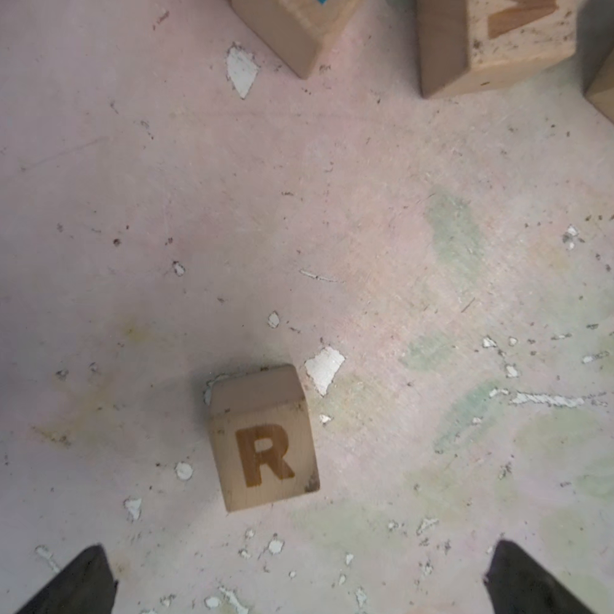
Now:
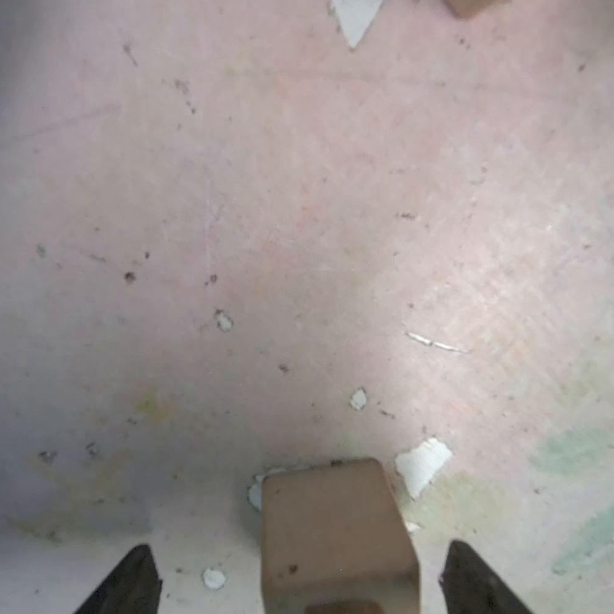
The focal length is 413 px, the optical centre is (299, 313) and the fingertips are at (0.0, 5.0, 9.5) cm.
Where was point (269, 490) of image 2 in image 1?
[217, 387]
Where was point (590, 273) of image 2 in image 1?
[411, 224]
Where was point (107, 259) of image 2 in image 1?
[102, 231]
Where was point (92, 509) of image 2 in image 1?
[93, 416]
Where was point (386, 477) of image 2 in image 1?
[299, 378]
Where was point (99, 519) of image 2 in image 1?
[99, 423]
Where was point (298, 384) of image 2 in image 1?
[231, 311]
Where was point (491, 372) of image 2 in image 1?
[360, 295]
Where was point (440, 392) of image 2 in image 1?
[328, 312]
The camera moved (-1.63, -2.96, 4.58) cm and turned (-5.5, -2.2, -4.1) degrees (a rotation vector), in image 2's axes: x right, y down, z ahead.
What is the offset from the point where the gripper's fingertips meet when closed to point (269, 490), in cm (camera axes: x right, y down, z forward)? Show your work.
Match in image 1: (217, 387)
Lens distortion: small
Without the rotation = (217, 387) rotated by (5.5, 2.2, 4.1) degrees = (231, 341)
Disparity in y = 341 - 490 = -149 px
Pixels from centre = 341 - 313 = 28 px
Depth = (focal length * move down - pixels from centre * move ahead) / disparity = (413 * (-2.96) - 28 * 4.58) / (-149) = (-1222.48 - 128.24) / (-149) = -1350.72 / (-149) = 9.1 cm
Right of the camera ≈ -0.6 cm
Down from the camera ≈ 3.6 cm
From the fingertips = (right, down, depth) - fingertips = (-0.6, 3.6, 9.1) - (0.0, 5.0, 9.5) = (-0.6, -1.4, -0.4) cm
Between the fingers? maybe
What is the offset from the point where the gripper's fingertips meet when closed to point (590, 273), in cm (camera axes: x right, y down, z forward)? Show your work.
Match in image 1: (411, 224)
Lens distortion: small
Without the rotation = (411, 224) rotated by (5.5, 2.2, 4.1) degrees = (439, 189)
Disparity in x = 439 - 590 = -151 px
Pixels from centre = 439 - 299 = 140 px
Depth = (focal length * move right - pixels from centre * move ahead) / disparity = (413 * (-1.63) - 140 * 4.58) / (-151) = (-673.19 - 641.2) / (-151) = -1314.39 / (-151) = 8.7 cm
Right of the camera = (x - centre x) * depth / focal length = (590 - 299) * 8.7 / 413 = 6.1 cm
Down from the camera = (y - centre y) * depth / focal length = (273 - 313) * 8.7 / 413 = -0.8 cm
From the fingertips = (right, down, depth) - fingertips = (6.1, -0.8, 8.7) - (0.0, 5.0, 9.5) = (6.1, -5.8, -0.8) cm
Between the fingers? no
